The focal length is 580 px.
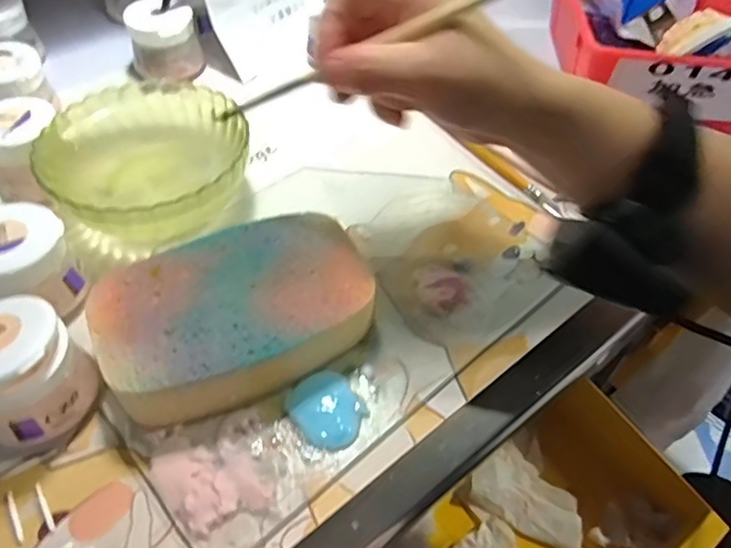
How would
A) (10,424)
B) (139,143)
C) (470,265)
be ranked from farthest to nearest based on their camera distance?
(139,143) → (470,265) → (10,424)

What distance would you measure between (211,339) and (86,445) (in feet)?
0.261

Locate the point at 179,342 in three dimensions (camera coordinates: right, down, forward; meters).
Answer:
(-0.087, 0.032, 0.277)

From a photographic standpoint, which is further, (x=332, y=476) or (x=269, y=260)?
(x=269, y=260)

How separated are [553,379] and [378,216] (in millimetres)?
147

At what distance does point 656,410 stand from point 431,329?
41.0 centimetres

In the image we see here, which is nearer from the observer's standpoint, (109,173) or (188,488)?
(188,488)

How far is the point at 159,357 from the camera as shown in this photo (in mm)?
271

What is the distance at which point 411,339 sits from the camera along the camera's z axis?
1.050 ft

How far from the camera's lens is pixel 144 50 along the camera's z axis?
46.4 centimetres

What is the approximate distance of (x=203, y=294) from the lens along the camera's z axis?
29.5 centimetres

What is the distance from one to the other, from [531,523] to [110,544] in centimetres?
31.6

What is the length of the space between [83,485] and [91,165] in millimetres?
210

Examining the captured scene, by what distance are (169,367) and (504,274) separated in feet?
0.652

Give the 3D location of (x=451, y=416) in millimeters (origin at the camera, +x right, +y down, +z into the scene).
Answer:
(44, 73, 295)

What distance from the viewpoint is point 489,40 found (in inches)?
10.16

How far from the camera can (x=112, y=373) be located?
26.5 cm

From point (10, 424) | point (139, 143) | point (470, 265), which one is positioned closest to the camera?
point (10, 424)

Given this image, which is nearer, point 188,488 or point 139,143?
point 188,488

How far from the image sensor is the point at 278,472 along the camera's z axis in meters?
0.271

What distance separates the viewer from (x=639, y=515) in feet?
1.491

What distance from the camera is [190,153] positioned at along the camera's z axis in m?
0.391

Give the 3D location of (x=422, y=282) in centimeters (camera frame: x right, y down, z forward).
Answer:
(3.4, 0.5, 34.5)
